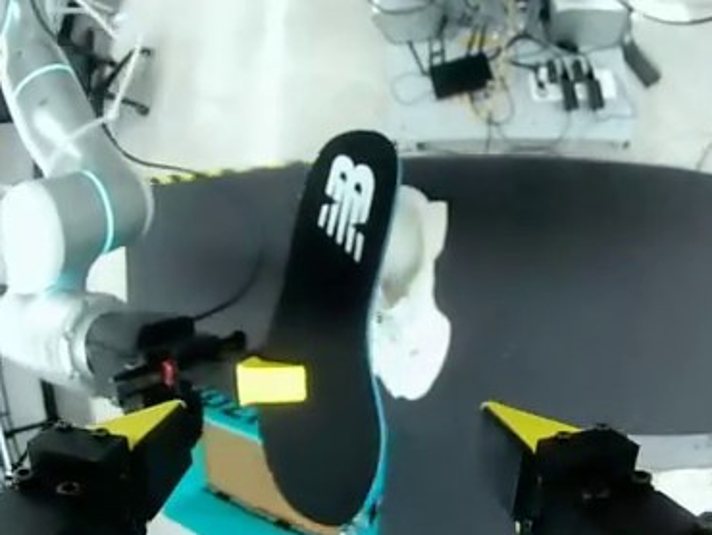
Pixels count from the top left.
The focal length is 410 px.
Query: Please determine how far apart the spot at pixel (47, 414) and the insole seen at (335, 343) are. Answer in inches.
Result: 139.0in
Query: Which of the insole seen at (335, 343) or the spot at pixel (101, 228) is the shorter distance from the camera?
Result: The insole seen at (335, 343)
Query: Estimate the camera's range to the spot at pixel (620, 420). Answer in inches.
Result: 18.5in
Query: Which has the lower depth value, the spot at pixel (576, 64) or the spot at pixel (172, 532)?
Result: The spot at pixel (576, 64)
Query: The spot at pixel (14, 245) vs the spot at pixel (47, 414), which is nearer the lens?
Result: The spot at pixel (14, 245)
